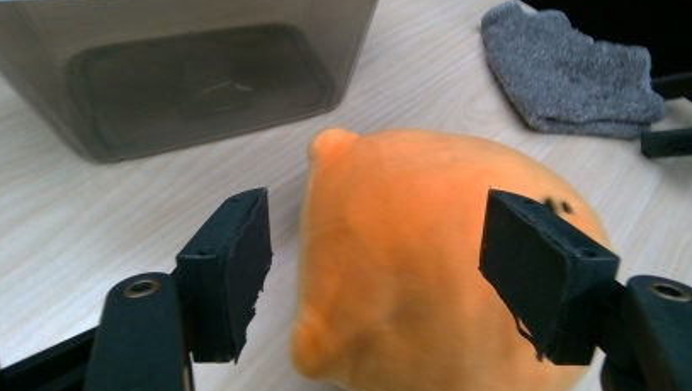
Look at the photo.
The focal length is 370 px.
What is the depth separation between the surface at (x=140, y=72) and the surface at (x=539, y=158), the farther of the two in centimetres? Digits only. 11.5
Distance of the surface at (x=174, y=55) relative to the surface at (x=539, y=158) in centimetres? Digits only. 27.6
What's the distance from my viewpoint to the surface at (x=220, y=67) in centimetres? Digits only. 20.8
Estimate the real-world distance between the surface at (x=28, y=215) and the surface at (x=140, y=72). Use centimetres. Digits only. 11.2
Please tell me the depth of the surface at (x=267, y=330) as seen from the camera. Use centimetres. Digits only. 19.9
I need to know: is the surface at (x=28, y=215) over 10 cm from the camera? yes
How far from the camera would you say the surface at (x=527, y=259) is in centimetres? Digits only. 8.2
